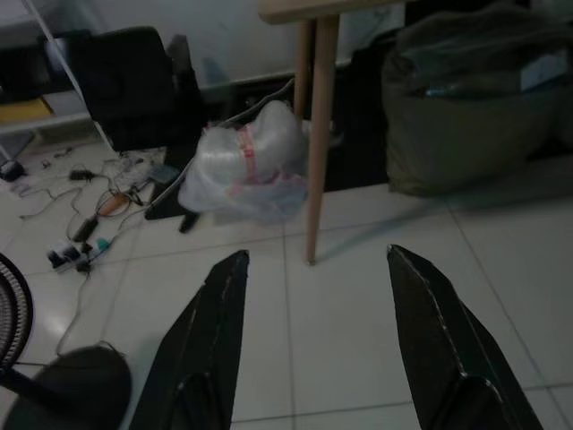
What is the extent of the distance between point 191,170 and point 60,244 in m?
0.481

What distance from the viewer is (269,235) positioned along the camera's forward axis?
44.85 inches

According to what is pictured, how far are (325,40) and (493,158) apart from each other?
2.007 feet

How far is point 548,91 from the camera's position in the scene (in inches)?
34.80

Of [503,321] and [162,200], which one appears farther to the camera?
[162,200]

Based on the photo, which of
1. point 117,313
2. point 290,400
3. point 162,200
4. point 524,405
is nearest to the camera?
point 524,405

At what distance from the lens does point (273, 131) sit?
3.787 ft

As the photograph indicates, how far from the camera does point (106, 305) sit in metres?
1.026

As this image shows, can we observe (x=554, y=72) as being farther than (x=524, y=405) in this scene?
Yes

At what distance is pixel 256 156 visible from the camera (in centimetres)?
113.3

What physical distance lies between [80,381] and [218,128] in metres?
0.830

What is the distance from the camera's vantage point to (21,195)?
57.35 inches

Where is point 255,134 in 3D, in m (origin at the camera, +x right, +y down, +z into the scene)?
(-0.112, -0.256, 1.196)

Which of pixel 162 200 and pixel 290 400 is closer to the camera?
pixel 290 400

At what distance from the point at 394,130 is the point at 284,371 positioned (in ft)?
2.424

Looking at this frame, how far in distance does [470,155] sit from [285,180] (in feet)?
1.810

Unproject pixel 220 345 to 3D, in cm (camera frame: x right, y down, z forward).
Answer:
(-1.4, 2.8, 7.6)

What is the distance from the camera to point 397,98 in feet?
3.287

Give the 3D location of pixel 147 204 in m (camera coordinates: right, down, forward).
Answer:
(-0.517, -0.030, 1.320)

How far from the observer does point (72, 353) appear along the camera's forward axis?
2.963ft

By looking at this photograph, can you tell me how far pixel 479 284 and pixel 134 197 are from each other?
3.841 ft

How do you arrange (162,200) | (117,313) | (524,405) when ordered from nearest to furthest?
(524,405) < (117,313) < (162,200)

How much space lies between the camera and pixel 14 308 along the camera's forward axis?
2.164 ft
